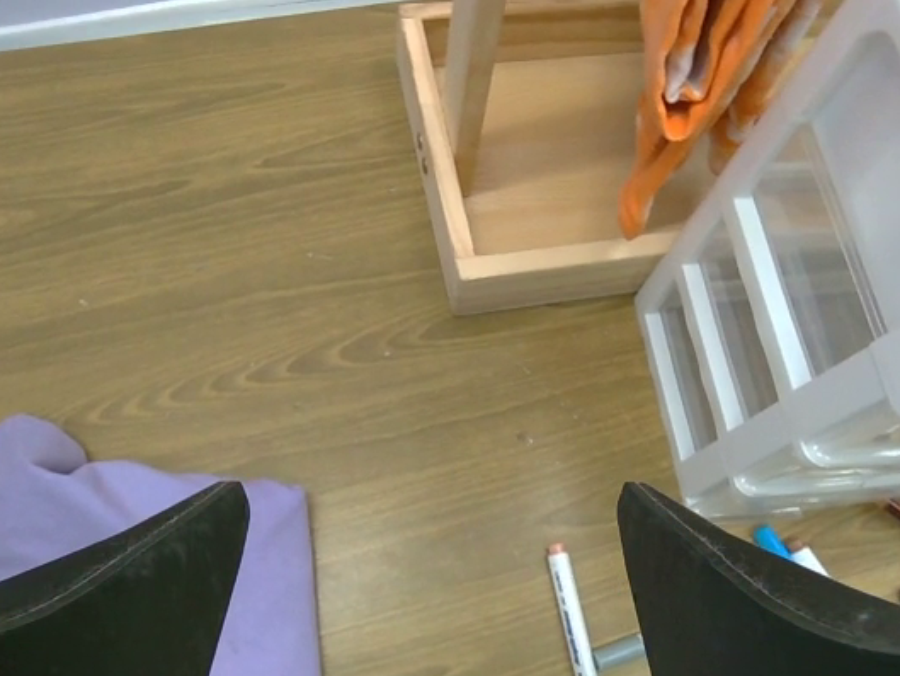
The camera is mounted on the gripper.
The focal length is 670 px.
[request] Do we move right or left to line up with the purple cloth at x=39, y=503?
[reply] left
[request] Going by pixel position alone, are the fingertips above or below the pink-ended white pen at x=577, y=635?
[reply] Above.
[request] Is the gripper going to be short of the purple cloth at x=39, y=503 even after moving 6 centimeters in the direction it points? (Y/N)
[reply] Y.
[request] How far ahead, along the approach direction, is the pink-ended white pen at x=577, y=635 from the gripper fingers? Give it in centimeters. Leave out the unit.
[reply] 7.3
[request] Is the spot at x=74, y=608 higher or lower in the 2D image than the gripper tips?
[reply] Lower.
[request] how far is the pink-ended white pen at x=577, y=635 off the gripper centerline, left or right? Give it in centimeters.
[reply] 7.8 to the right
